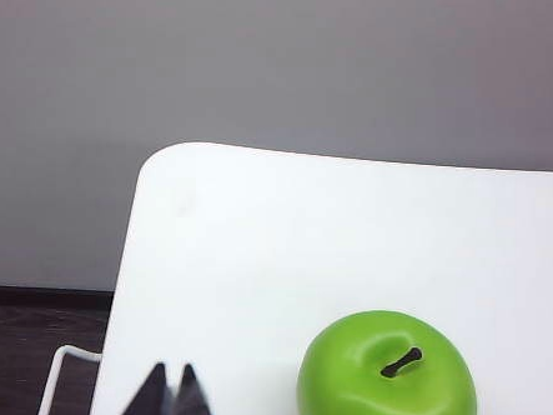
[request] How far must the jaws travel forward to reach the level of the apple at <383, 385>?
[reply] ~0.104 m
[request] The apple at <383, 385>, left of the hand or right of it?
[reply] right
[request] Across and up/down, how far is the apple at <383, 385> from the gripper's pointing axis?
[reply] right: 0.076 m, down: 0.126 m
